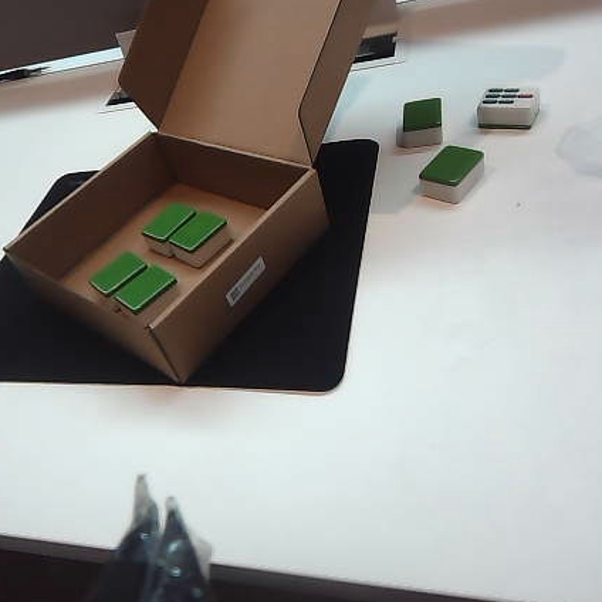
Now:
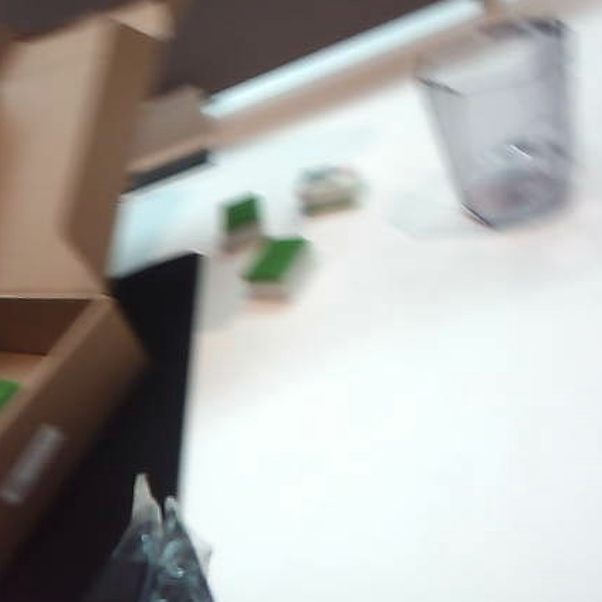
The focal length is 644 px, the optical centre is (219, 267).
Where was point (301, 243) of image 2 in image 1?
[472, 154]
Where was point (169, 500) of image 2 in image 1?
[345, 328]
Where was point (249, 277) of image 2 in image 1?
[421, 175]
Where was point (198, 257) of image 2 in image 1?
[377, 147]
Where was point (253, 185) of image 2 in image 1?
[431, 85]
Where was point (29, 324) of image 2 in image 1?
[233, 174]
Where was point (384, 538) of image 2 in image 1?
[505, 386]
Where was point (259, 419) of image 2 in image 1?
[417, 288]
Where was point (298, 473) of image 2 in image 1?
[445, 332]
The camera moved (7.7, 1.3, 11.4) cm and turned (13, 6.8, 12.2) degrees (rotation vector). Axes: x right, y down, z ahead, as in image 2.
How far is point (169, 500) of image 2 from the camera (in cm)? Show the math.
Match in image 1: (345, 328)
Lens distortion: small
Corrected for the turn = (345, 328) rotated by (-13, -6.8, -12.2) degrees = (297, 457)
Disparity in x = 297 - 169 = 128 px
Pixels from centre = 297 - 219 = 78 px
Depth = (focal length * move right - pixels from centre * move ahead) / disparity = (644 * 7.7 - 78 * 11.4) / 128 = (4958.8 - 889.2) / 128 = 4069.6 / 128 = 31.8 cm
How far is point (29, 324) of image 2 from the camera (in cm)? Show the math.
Match in image 1: (233, 174)
Lens distortion: small
Corrected for the turn = (233, 174) rotated by (-13, -6.8, -12.2) degrees = (152, 327)
Disparity in x = 152 - 29 = 123 px
Pixels from centre = 152 - 219 = -67 px
Depth = (focal length * move right - pixels from centre * move ahead) / disparity = (644 * 7.7 - (-67) * 11.4) / 123 = (4958.8 - (-763.8)) / 123 = 5722.6 / 123 = 46.5 cm
